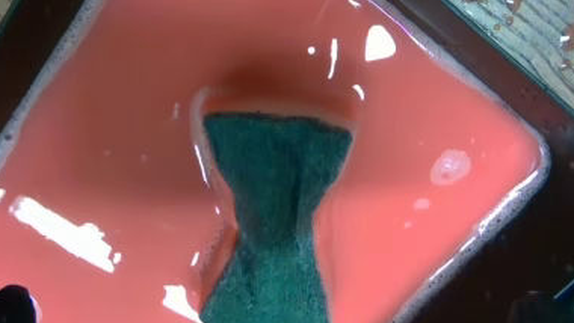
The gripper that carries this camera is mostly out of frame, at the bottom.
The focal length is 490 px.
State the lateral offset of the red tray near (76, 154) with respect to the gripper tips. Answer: Left 0.073 m
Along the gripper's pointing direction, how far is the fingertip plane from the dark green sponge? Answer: Around 0.064 m
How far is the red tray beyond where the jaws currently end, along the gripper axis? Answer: Around 0.091 m
